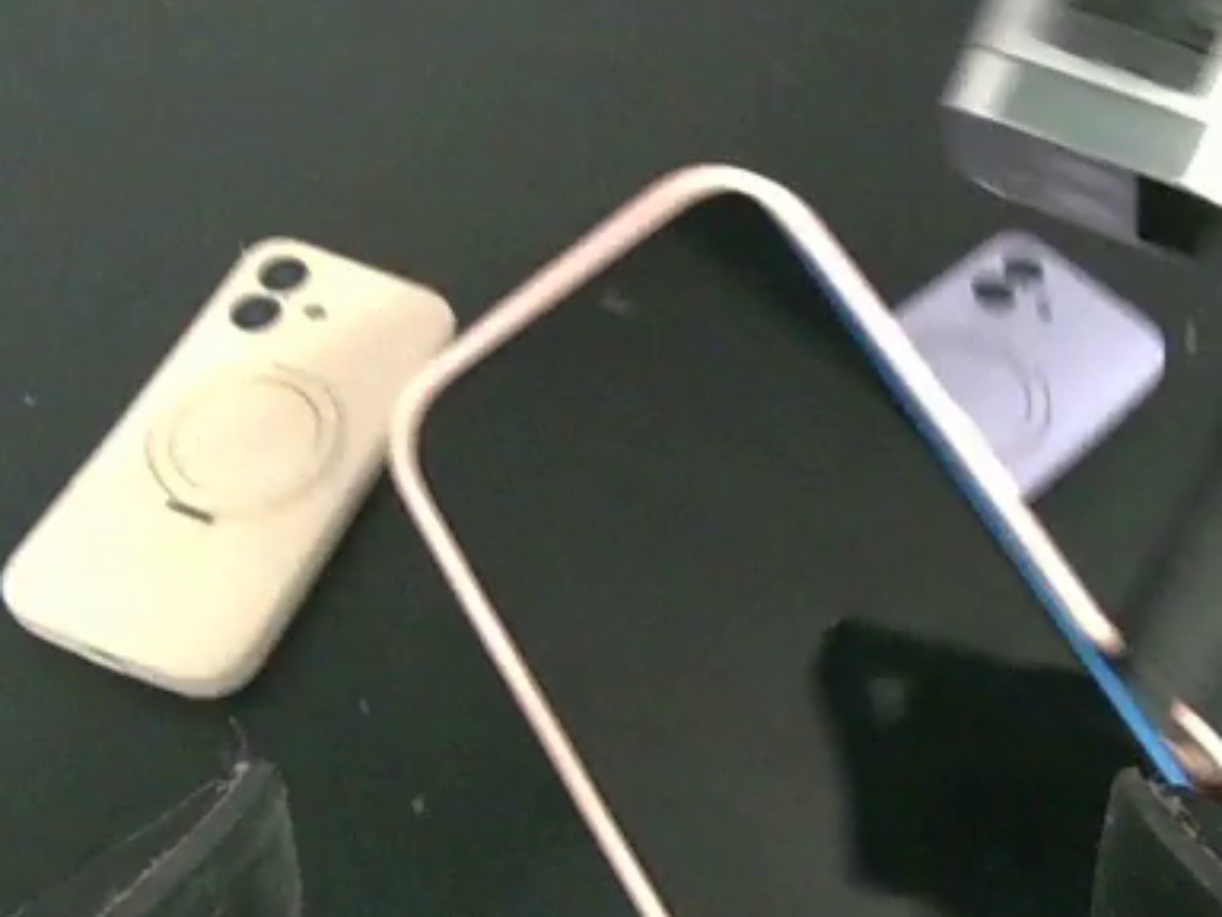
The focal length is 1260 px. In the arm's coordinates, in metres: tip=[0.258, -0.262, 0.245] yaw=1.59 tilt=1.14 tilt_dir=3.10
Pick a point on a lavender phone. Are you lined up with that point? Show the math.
Lavender phone: at (1045, 355)
Where the gripper would land if it went straight down: below the image
Error right in the image ≈ 0.142 m
Error up in the image ≈ 0.254 m
Image right, in the arm's axes = (cos(yaw), sin(yaw)) = (cos(1.59), sin(1.59)) = (-0.019, 1.000)
Image up, in the arm's axes = (-sin(yaw), cos(yaw)) = (-1.000, -0.019)
Move = error right × image right + error up × image up = 0.142 × (-0.019, 1.000) + 0.254 × (-1.000, -0.019) = (-0.257, 0.137) m
New position = tip + move = (0.258, -0.262) + (-0.257, 0.137) = (0.001, -0.125) m
Distance to move = √((-0.257)² + 0.137²) = 0.291 m
Lined up (within 0.02 m)? 0.291 ≥ 0.02, so no
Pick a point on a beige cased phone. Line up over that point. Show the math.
Beige cased phone: at (227, 469)
Where the gripper would land if it went straight down: below the image
Error right in the image ≈ -0.116 m
Error up in the image ≈ 0.186 m
Image right, in the arm's axes = (cos(yaw), sin(yaw)) = (cos(1.59), sin(1.59)) = (-0.019, 1.000)
Image up, in the arm's axes = (-sin(yaw), cos(yaw)) = (-1.000, -0.019)
Move = error right × image right + error up × image up = -0.116 × (-0.019, 1.000) + 0.186 × (-1.000, -0.019) = (-0.184, -0.120) m
New position = tip + move = (0.258, -0.262) + (-0.184, -0.120) = (0.074, -0.382) m
Distance to move = √((-0.184)² + (-0.120)²) = 0.220 m
Already lined up (within 0.02 m)? 0.220 ≥ 0.02, so no
